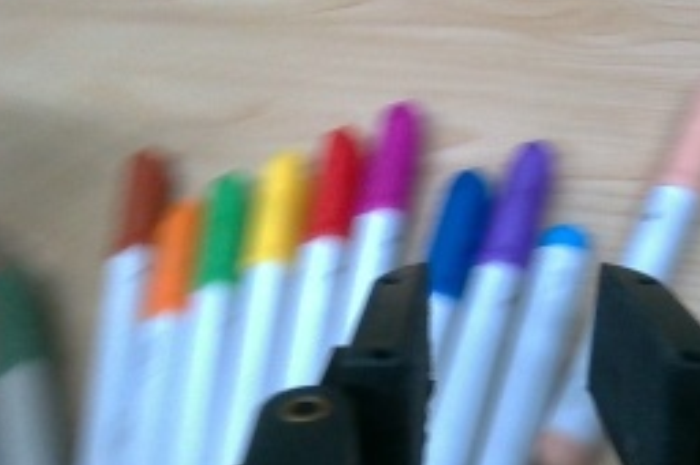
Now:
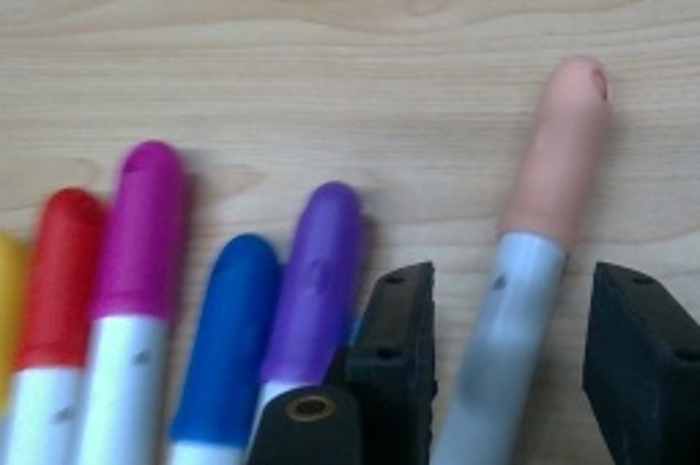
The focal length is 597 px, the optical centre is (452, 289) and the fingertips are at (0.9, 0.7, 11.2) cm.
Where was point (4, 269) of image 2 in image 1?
[296, 175]
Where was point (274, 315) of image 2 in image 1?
[483, 229]
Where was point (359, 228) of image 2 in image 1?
[546, 178]
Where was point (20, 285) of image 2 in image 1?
[303, 188]
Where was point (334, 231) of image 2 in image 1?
[536, 174]
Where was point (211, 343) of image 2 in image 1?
[444, 240]
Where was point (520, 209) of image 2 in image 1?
[666, 177]
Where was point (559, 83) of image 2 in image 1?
out of view
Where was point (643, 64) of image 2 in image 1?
out of view
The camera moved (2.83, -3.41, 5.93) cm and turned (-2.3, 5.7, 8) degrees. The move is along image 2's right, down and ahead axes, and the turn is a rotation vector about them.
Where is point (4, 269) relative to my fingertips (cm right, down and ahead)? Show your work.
Same point in image 1: (296, 175)
Lens distortion: small
With the camera's turn undone = (296, 175) rotated by (2.3, -5.7, -8) degrees = (212, 174)
Disparity in x = 212 - 4 = 208 px
Pixels from centre = 212 - 452 = -240 px
Depth = (focal length * move right - pixels from centre * move ahead) / disparity = (597 * 2.83 - (-240) * 5.93) / 208 = (1689.51 - (-1423.2)) / 208 = 3112.71 / 208 = 15.0 cm
Right of the camera = (x - centre x) * depth / focal length = (4 - 452) * 15.0 / 597 = -11.3 cm
Down from the camera = (y - centre y) * depth / focal length = (269 - 289) * 15.0 / 597 = -0.5 cm
Offset = (right, down, depth) - fingertips = (-11.3, -0.5, 15.0) - (0.9, 0.7, 11.2) = (-12.2, -1.2, 3.8) cm
Between the fingers? no
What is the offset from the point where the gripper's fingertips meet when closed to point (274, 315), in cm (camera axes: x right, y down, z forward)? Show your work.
Same point in image 1: (483, 229)
Lens distortion: small
With the camera's turn undone = (483, 229) rotated by (2.3, -5.7, -8) degrees = (413, 205)
Disparity in x = 413 - 274 = 139 px
Pixels from centre = 413 - 452 = -39 px
Depth = (focal length * move right - pixels from centre * move ahead) / disparity = (597 * 2.83 - (-39) * 5.93) / 139 = (1689.51 - (-231.27)) / 139 = 1920.78 / 139 = 13.8 cm
Right of the camera = (x - centre x) * depth / focal length = (274 - 452) * 13.8 / 597 = -4.1 cm
Down from the camera = (y - centre y) * depth / focal length = (315 - 289) * 13.8 / 597 = 0.6 cm
Offset = (right, down, depth) - fingertips = (-4.1, 0.6, 13.8) - (0.9, 0.7, 11.2) = (-5.0, -0.1, 2.6) cm
Between the fingers? no
